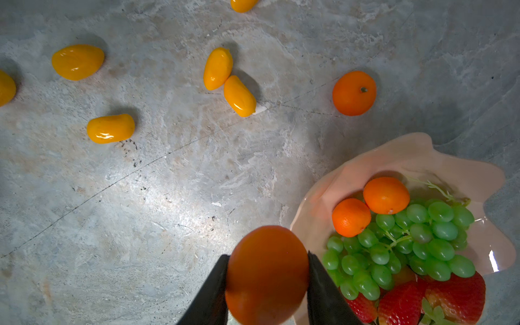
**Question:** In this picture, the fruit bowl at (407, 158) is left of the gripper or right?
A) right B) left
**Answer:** A

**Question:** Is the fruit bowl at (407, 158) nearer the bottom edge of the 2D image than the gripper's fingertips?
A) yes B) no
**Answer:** B

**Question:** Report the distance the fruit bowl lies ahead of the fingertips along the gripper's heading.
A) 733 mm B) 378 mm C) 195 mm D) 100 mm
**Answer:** D

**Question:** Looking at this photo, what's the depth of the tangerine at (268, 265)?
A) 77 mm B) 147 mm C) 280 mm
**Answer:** A

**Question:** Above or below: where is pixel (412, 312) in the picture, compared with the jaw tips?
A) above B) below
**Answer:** B

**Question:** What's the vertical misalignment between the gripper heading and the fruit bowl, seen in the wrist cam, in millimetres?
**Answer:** up: 9 mm

